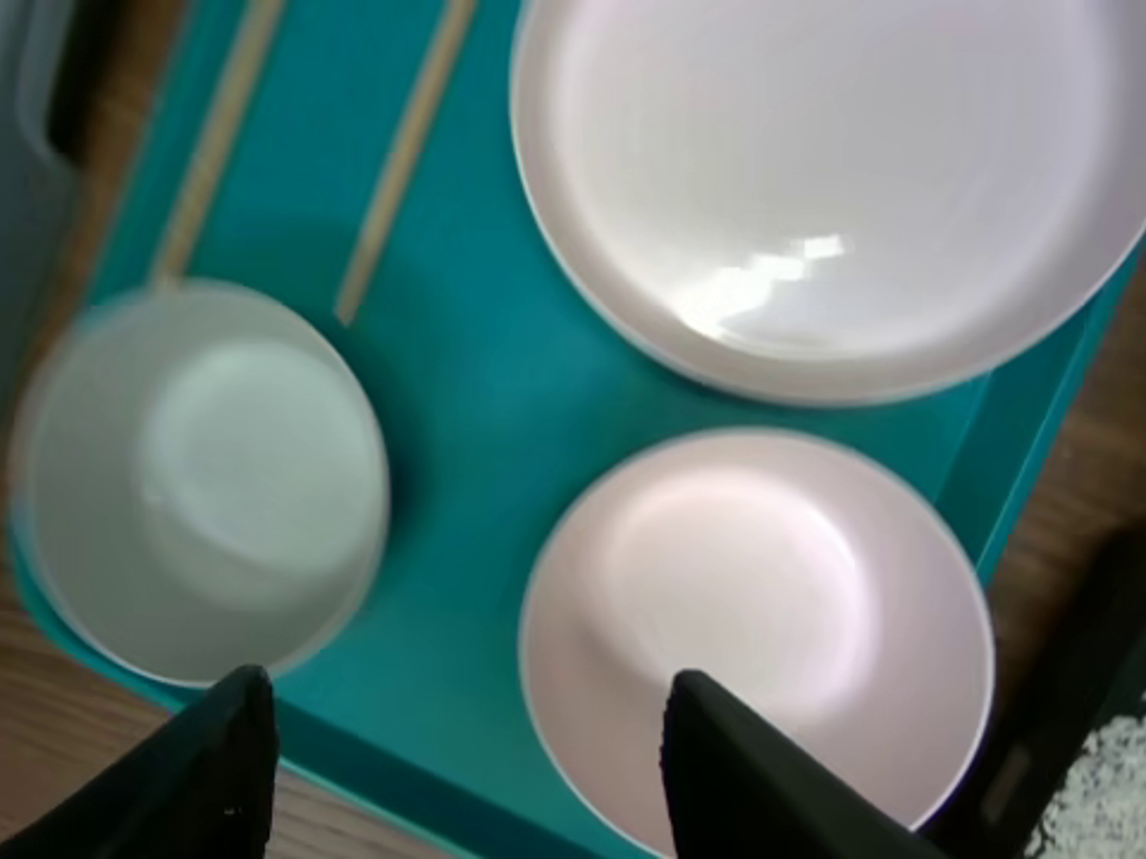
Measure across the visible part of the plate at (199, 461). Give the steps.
Real size ≈ 11.0 cm
Edges: (18, 525), (381, 444)
Size in the image = √((381 - 18)² + (525 - 444)²) = 372 px
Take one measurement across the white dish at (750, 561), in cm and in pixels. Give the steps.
Real size ≈ 11.8 cm
Edges: (522, 660), (987, 611)
Size in the image = √((987 - 522)² + (660 - 611)²) = 468 px
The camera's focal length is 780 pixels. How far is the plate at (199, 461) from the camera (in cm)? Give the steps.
Distance = focal length · real size / size in the image = 780 · 11.0 / 372 = 23.1 cm
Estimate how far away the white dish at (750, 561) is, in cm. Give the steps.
Distance = focal length · real size / size in the image = 780 · 11.8 / 468 = 19.7 cm
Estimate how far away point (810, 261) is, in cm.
21.4
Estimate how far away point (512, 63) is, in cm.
22.9
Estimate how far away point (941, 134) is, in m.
0.21
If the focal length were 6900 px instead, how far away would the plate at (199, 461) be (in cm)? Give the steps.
Distance = focal length · real size / size in the image = 6900 · 11.0 / 372 = 204.0 cm
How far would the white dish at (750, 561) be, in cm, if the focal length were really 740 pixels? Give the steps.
Distance = focal length · real size / size in the image = 740 · 11.8 / 468 = 18.7 cm
